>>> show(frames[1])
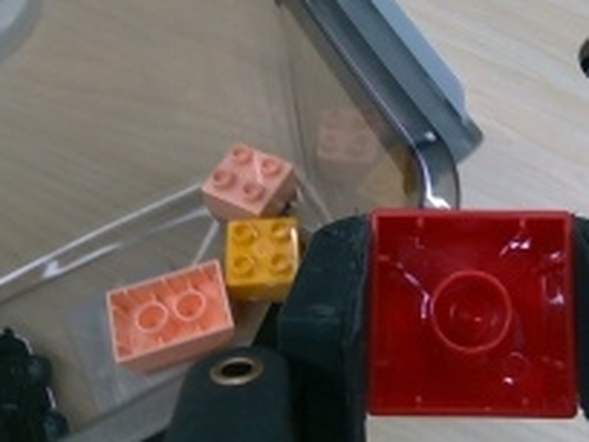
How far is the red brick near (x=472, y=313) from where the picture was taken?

It's about 92 millimeters away.

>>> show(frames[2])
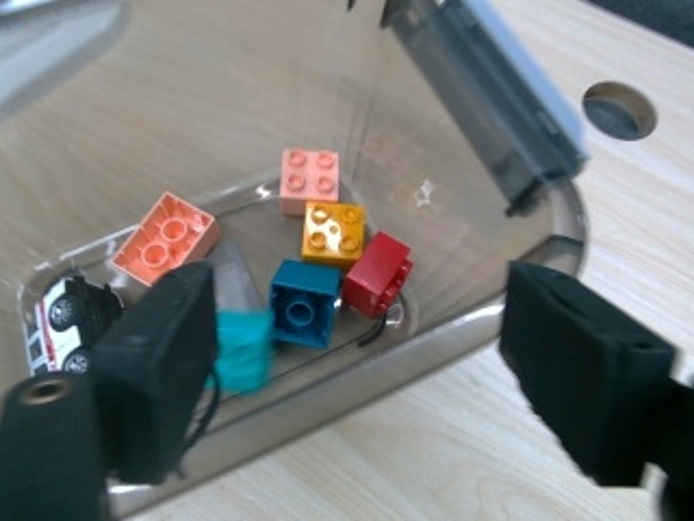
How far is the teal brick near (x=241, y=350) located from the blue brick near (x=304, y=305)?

Approximately 38 millimeters.

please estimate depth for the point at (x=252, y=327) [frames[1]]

I'd say 288 millimeters.

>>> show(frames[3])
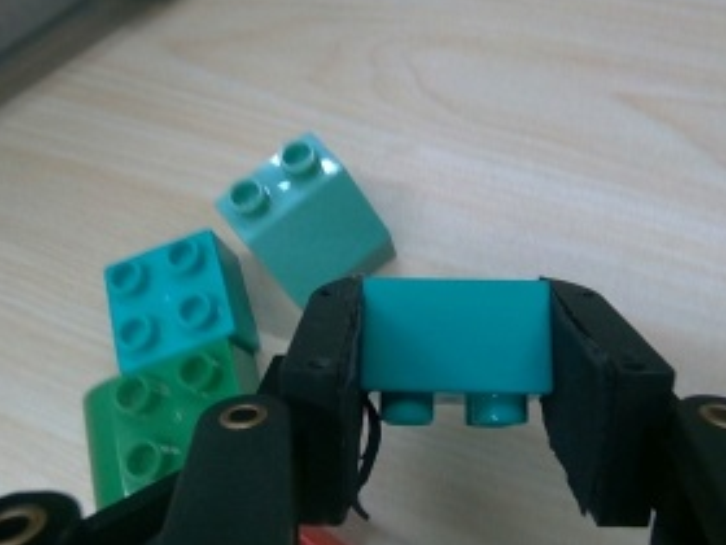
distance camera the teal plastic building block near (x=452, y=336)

It's roughly 89 millimeters from the lens.

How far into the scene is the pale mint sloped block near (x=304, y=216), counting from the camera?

Roughly 143 millimeters.

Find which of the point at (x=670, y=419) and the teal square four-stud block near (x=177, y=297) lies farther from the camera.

The teal square four-stud block near (x=177, y=297) is the farther one.

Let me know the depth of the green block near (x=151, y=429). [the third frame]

Approximately 137 millimeters.

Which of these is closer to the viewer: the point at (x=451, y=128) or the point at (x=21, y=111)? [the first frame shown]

The closer one is the point at (x=451, y=128).

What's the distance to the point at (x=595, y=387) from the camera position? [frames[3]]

I'd estimate 71 millimeters.

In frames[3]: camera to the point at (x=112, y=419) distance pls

Roughly 141 millimeters from the viewpoint.

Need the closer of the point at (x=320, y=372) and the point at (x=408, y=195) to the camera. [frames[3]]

That would be the point at (x=320, y=372).

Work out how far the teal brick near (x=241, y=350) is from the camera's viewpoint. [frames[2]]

Approximately 219 millimeters.

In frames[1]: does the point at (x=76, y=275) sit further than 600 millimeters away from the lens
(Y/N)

N

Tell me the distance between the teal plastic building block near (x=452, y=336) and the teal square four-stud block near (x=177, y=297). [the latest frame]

Looks like 87 millimeters.

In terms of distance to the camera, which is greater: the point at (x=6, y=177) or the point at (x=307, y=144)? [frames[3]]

I think the point at (x=6, y=177).

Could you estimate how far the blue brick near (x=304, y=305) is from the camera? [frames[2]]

About 235 millimeters.

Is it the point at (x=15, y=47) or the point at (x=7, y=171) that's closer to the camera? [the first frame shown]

It looks like the point at (x=15, y=47) is nearer.

